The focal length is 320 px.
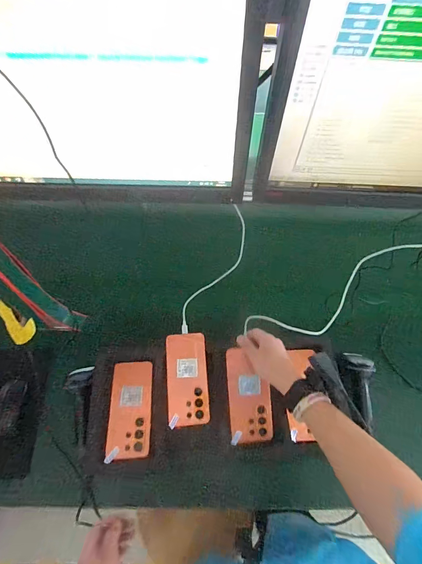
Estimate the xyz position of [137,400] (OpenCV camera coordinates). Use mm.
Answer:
(-140, 224, 619)

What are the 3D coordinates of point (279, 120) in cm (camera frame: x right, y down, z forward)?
(7.0, -16.6, 32.3)

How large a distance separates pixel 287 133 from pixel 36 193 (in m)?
0.464

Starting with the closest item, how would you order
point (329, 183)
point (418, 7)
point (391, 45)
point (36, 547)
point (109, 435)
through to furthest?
point (418, 7) → point (391, 45) → point (329, 183) → point (109, 435) → point (36, 547)

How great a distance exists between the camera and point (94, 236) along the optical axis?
0.706 m

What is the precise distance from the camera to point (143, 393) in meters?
0.626

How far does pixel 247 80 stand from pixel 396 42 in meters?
0.124

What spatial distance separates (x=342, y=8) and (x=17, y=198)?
0.547m

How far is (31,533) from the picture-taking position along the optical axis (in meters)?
1.180

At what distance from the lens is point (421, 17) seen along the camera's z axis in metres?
0.239

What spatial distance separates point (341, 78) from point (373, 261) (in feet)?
1.371

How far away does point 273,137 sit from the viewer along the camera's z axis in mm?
342

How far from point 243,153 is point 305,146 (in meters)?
0.070

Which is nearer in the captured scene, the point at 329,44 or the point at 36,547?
the point at 329,44

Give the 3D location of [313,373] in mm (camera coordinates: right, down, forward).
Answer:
(159, 141, 495)

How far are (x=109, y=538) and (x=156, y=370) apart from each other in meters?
0.259

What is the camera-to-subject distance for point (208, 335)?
0.658 meters

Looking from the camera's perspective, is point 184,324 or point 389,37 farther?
point 184,324

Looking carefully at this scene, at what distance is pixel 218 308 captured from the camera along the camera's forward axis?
2.153 feet

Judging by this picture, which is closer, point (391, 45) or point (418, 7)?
point (418, 7)

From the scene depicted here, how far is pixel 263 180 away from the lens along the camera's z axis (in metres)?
0.395

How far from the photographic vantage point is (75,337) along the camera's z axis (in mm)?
779

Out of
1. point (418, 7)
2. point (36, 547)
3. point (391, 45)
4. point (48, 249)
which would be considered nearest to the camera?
point (418, 7)
